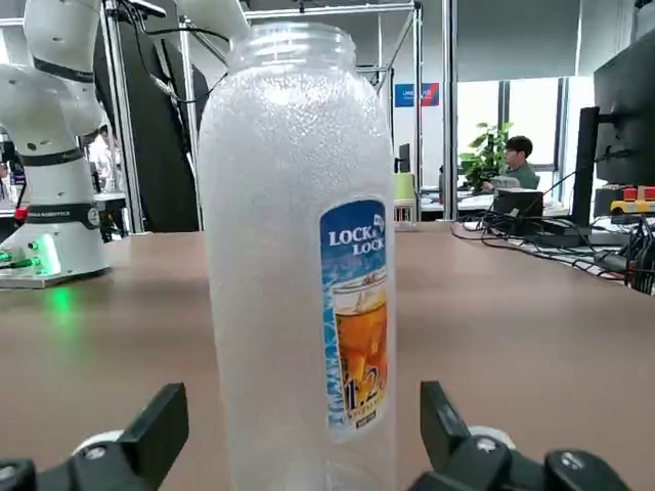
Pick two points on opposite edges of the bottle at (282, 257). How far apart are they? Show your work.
Real span: about 8.2 cm
Opposite edges: (209, 259), (394, 255)
Apparent span = sqrt((394 - 209)^2 + (259 - 255)^2) = 185 px
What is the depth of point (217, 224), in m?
0.159
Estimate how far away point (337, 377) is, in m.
0.167
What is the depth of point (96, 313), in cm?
57.3
